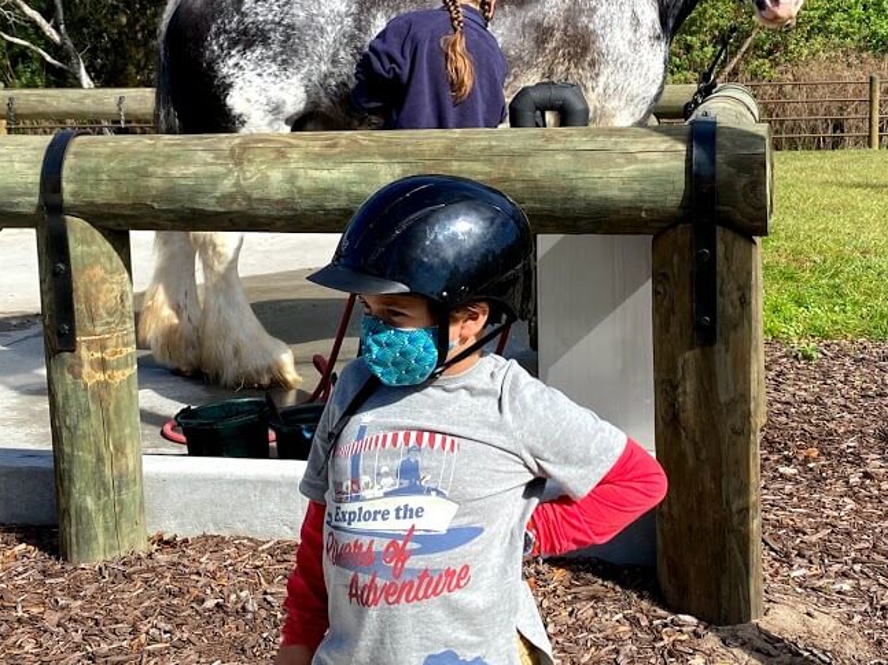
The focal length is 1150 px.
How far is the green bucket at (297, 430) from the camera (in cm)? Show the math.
Edges: (300, 403), (300, 460)
True size ≈ 18.1 cm
Apparent size = 460 − 403 = 57 px
Depth = focal length × true size ÷ apparent size = 1150 × 18.1 ÷ 57 = 365.2 cm
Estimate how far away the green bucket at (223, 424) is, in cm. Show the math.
Edges: (174, 420), (271, 420)
True size ≈ 31.0 cm
Apparent size = 271 − 174 = 97 px
Depth = focal length × true size ÷ apparent size = 1150 × 31.0 ÷ 97 = 367.5 cm
